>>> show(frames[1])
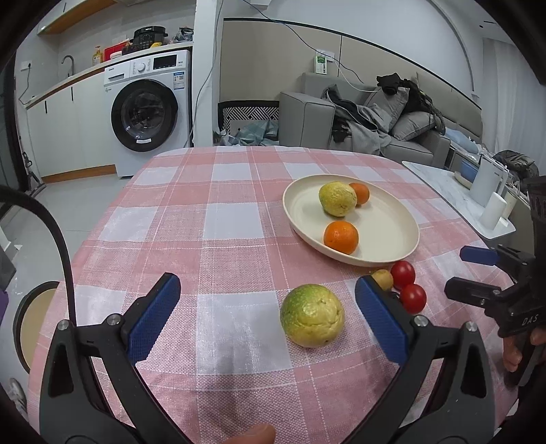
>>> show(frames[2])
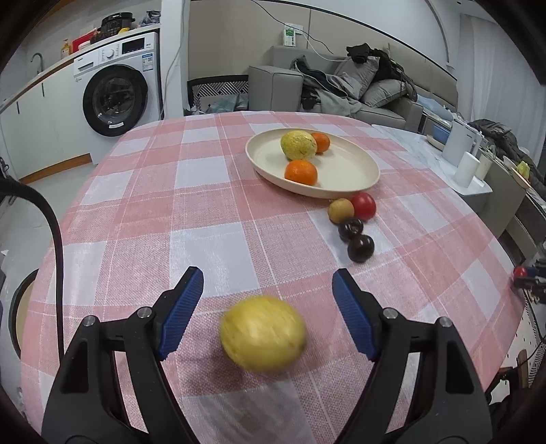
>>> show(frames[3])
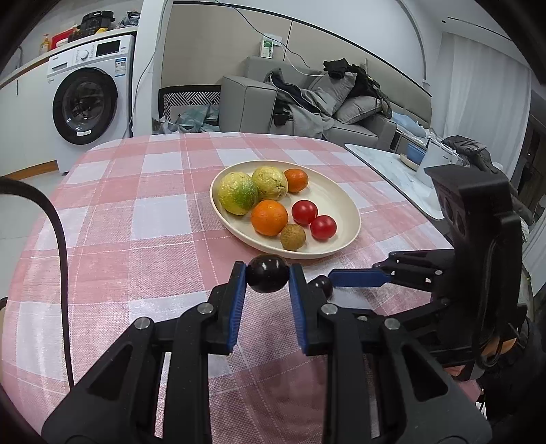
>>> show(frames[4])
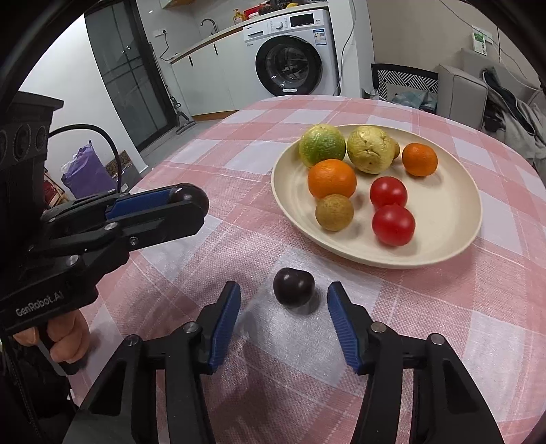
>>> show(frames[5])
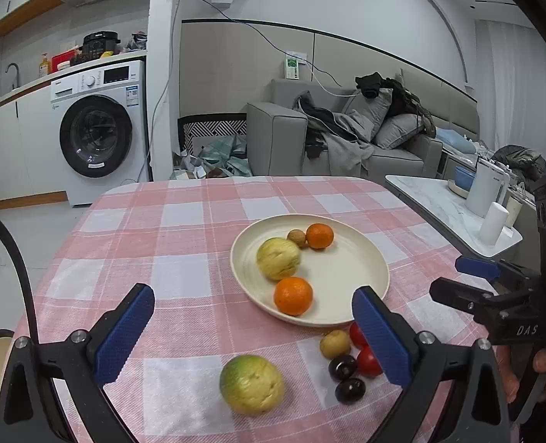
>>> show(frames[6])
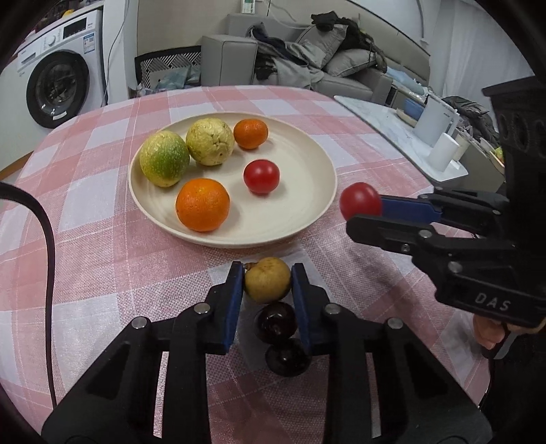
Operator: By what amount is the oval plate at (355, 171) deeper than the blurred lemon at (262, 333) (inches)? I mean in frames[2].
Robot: 8.3
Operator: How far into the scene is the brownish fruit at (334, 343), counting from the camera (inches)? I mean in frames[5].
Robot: 7.3
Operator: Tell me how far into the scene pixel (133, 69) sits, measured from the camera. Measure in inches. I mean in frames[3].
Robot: 31.3
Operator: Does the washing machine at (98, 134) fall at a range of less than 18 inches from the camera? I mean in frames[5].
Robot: No
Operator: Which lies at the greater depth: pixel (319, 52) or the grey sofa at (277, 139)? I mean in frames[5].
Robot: pixel (319, 52)
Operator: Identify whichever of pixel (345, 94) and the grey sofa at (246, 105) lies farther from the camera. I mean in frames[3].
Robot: pixel (345, 94)
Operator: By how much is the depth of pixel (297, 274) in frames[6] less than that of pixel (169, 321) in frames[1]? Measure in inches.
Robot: 1.6
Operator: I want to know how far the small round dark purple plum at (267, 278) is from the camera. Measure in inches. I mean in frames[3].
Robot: 4.5
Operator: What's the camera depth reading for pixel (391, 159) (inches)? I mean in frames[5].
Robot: 53.2
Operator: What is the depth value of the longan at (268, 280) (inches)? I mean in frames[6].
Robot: 4.2
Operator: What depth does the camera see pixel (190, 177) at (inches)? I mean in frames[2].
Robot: 10.6
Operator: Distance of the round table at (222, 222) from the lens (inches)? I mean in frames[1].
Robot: 10.5
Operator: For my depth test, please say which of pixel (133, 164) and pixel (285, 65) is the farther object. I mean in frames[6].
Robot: pixel (285, 65)
